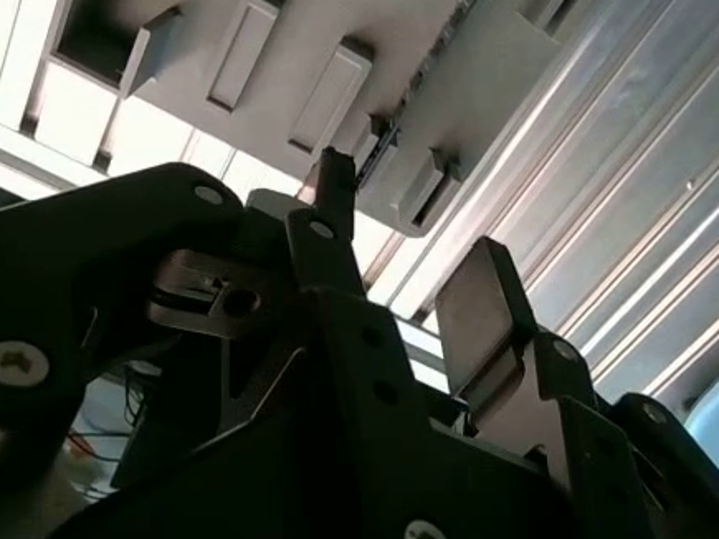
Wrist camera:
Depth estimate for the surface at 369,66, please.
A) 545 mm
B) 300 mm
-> B
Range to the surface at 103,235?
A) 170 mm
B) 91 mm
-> B
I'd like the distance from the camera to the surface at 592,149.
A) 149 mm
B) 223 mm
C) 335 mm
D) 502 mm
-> C
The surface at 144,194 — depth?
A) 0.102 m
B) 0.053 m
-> A
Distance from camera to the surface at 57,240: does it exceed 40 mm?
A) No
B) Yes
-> B
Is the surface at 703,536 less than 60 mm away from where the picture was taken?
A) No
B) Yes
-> A
